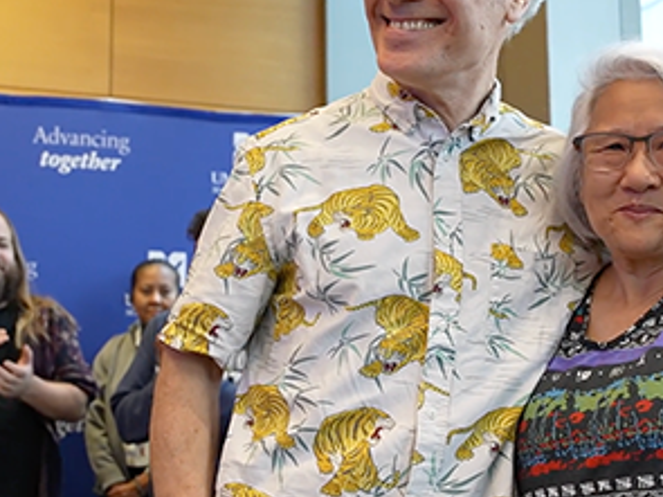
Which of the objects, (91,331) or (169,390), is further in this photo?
(91,331)

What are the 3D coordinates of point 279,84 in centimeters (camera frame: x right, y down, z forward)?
(-24, -76, 572)

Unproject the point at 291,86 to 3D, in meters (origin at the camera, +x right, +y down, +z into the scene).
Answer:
(-0.19, -0.75, 5.74)

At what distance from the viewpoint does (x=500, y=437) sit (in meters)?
1.42

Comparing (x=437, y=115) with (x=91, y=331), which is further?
(x=91, y=331)

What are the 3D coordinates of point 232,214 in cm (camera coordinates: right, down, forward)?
(-12, -4, 150)

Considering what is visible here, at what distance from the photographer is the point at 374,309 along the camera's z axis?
145 cm

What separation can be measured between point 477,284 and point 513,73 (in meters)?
2.48

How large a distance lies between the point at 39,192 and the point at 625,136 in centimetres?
373

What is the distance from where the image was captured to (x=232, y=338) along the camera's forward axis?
4.83ft

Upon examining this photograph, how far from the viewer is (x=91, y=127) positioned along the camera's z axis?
496cm

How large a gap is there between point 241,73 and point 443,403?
4.40 meters

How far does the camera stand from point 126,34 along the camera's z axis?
17.9 feet

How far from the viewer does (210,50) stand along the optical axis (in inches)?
221

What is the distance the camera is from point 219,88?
5608mm

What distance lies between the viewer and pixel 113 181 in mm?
4954

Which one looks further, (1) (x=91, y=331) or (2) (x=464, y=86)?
(1) (x=91, y=331)

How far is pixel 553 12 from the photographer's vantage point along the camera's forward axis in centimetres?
371

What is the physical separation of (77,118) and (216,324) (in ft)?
12.0

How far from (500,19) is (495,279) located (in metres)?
0.34

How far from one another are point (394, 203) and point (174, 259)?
11.7ft
